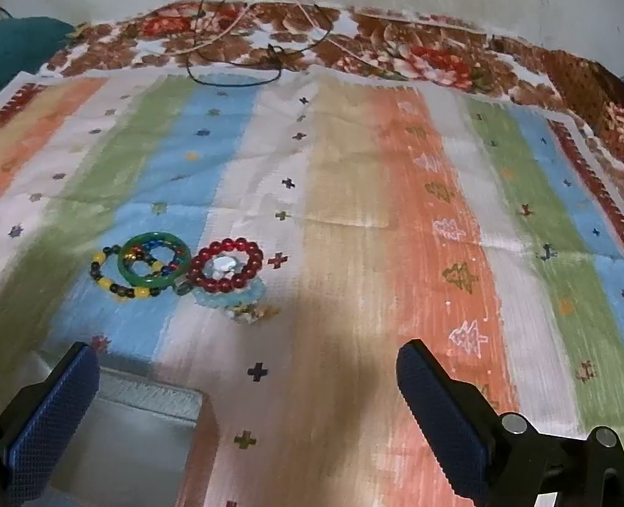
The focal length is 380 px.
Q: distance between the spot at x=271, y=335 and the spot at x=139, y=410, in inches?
Around 4.8 inches, point to point.
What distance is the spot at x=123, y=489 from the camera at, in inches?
About 7.8 inches.
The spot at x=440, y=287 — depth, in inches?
Somewhere near 13.7 inches.
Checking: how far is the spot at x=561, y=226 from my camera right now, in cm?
Its depth is about 43.2 centimeters.
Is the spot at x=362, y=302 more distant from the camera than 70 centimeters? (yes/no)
no
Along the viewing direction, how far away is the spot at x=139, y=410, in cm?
The spot at x=139, y=410 sits about 23.8 centimeters away.
